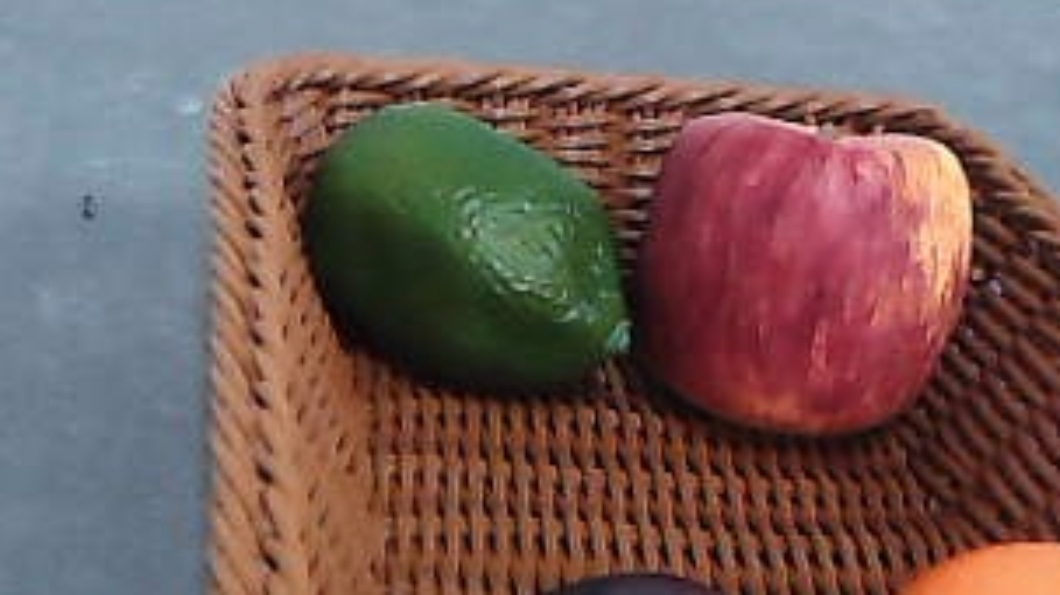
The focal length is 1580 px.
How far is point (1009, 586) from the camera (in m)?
0.24
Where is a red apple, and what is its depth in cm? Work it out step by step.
Pixel: (799, 278)
Edge pixels: (643, 255), (962, 299)
Apparent size = sqrt((962 - 643)**2 + (299 - 255)**2) = 322 px
True size ~ 6.8 cm
Depth = focal length * true size / apparent size = 1580 * 6.8 / 322 = 33.4 cm
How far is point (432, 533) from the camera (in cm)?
32.9
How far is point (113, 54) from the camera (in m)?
0.57
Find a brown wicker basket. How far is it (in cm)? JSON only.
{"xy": [386, 512], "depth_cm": 33.3}
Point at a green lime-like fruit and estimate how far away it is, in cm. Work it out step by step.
Pixel: (463, 250)
Edge pixels: (317, 177), (629, 343)
Apparent size = sqrt((629 - 317)**2 + (343 - 177)**2) = 353 px
True size ~ 8.1 cm
Depth = focal length * true size / apparent size = 1580 * 8.1 / 353 = 36.3 cm
